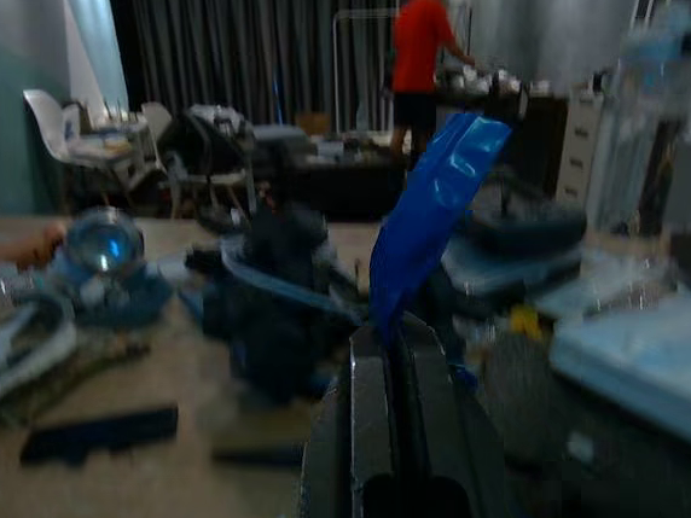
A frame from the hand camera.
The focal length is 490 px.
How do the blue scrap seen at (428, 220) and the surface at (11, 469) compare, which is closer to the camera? blue scrap seen at (428, 220)
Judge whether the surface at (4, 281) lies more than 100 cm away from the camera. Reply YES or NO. NO
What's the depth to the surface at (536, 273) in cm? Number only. 41.3
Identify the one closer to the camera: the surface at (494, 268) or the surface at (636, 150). surface at (494, 268)
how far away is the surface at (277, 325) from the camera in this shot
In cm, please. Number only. 27.5
